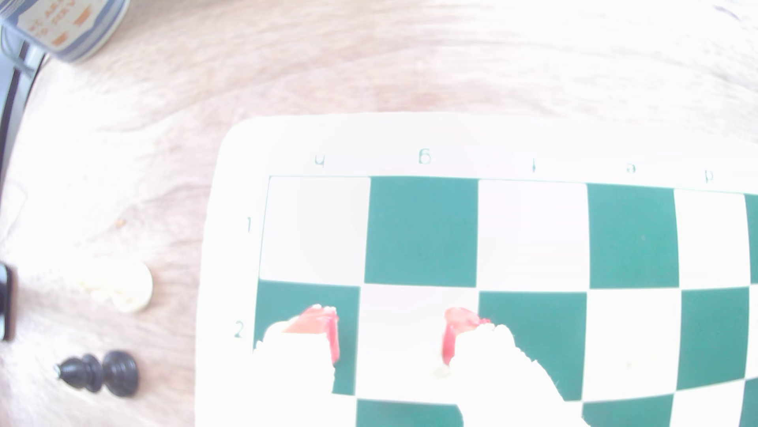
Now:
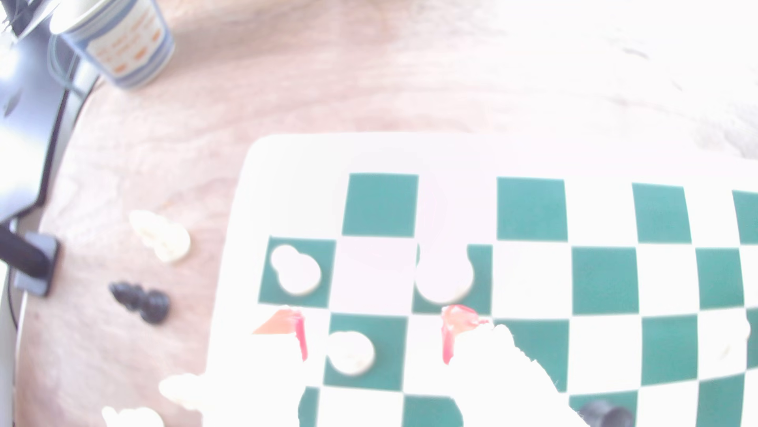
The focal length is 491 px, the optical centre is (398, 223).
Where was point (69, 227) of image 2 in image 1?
[18, 251]
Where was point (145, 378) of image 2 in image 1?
out of view
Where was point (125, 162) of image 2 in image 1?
[70, 162]
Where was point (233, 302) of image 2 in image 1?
[218, 371]
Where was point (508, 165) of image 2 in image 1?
[598, 167]
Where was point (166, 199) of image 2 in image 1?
[118, 215]
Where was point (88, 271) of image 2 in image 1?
[43, 313]
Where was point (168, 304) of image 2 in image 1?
[136, 371]
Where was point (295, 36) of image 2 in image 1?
out of view
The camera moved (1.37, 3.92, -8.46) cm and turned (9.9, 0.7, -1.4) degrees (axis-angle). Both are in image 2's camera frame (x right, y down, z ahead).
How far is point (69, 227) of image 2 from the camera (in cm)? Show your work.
In image 1: (18, 251)
Lens distortion: too large to triangulate
Estimated depth ~ 26.4 cm
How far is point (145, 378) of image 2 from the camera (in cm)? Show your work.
In image 1: out of view, so can't triangulate
Estimated depth ~ 22.0 cm
